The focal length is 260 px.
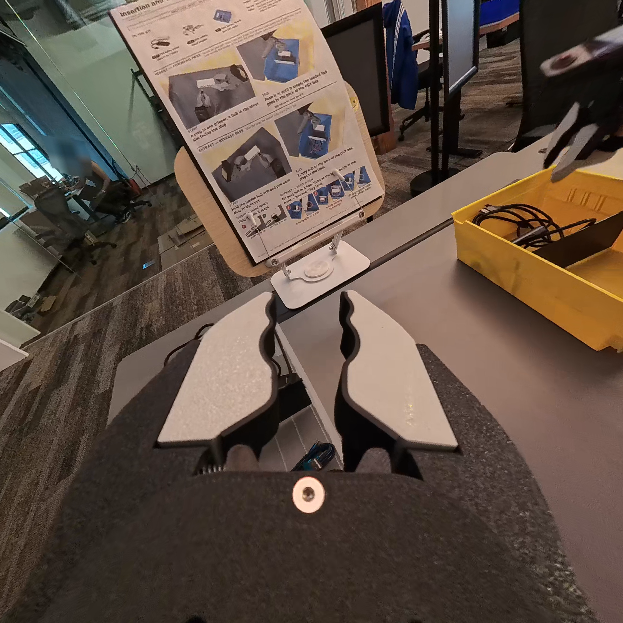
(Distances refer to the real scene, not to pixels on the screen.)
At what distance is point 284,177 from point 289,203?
44 millimetres

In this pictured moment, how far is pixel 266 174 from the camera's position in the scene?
45.1 cm

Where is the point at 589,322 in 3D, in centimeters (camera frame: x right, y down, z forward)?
(35.6, 1.4, 33.5)

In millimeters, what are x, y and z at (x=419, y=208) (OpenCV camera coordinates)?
(292, -278, 707)

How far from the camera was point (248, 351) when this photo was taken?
0.288ft

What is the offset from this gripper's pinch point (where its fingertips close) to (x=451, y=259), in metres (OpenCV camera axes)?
(0.292, -0.099, 0.398)

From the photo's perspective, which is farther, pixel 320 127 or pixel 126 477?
pixel 320 127

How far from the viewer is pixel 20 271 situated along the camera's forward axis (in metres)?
3.38

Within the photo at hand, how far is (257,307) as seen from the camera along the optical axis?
111 mm

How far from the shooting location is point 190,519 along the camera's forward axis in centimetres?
4.6

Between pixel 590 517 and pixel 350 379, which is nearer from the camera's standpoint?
pixel 350 379

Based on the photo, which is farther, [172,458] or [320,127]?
[320,127]

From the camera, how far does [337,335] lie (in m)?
0.50

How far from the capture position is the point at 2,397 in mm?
2095

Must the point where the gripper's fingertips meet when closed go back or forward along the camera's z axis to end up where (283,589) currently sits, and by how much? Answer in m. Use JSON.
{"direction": "back", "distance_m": 0.105}

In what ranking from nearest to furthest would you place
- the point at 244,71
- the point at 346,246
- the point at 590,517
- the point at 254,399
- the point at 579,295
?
the point at 254,399
the point at 590,517
the point at 579,295
the point at 244,71
the point at 346,246

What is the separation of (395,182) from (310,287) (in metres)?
2.24

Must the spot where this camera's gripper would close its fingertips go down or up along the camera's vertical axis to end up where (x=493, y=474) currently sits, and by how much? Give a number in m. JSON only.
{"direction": "down", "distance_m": 0.044}

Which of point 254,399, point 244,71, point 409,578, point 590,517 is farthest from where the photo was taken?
point 244,71

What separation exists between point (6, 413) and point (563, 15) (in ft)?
12.38

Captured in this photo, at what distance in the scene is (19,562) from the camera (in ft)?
3.76

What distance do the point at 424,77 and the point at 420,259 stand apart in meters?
3.11

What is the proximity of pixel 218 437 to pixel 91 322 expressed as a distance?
3.21m

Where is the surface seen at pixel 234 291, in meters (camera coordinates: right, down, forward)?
(-0.597, -0.153, 2.033)

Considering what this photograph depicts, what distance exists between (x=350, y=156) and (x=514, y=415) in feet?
1.57

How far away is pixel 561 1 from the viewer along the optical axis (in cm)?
92.6

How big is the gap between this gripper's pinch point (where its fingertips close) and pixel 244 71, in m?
0.47
